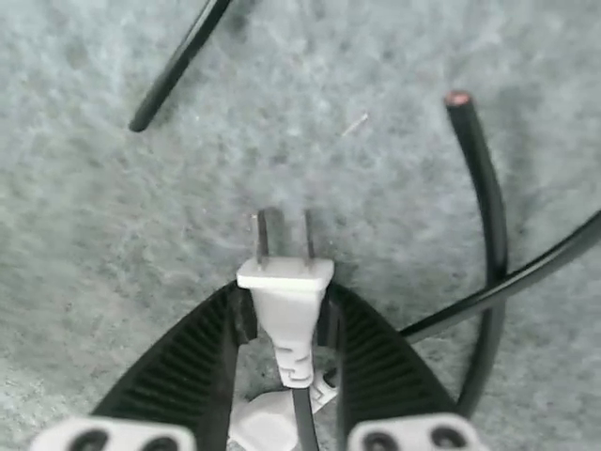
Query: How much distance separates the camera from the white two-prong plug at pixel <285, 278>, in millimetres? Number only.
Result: 104
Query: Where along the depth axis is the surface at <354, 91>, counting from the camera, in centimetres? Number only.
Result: 8.7
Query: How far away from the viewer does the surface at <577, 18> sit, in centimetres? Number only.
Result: 7.1
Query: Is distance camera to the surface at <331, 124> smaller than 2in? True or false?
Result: False.
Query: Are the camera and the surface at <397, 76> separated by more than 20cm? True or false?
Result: False.
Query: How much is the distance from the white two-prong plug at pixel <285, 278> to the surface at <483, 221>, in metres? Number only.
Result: 0.047
